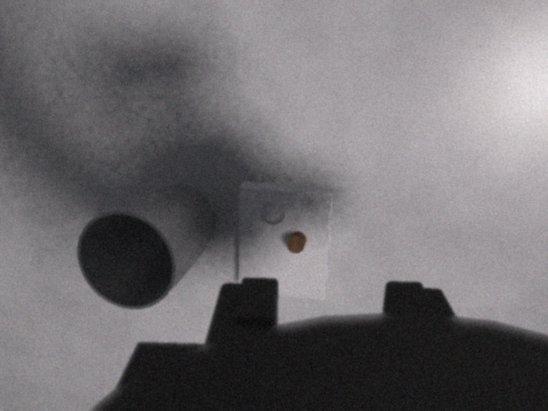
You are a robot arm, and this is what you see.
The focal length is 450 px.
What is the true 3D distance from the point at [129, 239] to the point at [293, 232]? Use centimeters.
9.3 cm
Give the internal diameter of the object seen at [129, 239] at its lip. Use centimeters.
4.6 cm
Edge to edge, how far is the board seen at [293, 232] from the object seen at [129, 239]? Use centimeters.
1.6 cm
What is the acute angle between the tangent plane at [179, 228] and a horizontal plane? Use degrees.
89°
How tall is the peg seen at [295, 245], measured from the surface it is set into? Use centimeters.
0.9 cm
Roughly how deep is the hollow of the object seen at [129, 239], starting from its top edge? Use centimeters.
6.3 cm
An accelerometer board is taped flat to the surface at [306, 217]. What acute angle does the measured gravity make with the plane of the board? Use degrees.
90°
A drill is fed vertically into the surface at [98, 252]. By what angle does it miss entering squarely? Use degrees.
90°
